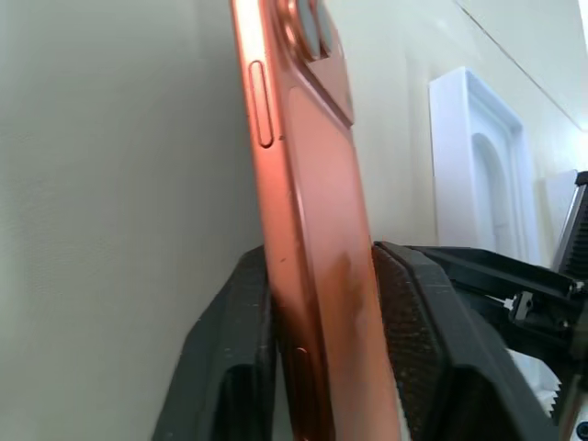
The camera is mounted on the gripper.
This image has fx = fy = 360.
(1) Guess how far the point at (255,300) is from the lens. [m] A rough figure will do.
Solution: approx. 0.07 meters
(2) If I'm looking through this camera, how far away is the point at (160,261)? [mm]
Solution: approx. 95 millimeters
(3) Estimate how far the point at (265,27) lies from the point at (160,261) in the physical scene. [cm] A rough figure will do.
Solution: approx. 6 centimeters
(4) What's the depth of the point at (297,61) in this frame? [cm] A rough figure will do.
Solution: approx. 8 centimeters
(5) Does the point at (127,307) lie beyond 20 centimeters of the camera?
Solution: no
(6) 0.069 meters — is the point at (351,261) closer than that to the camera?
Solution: no
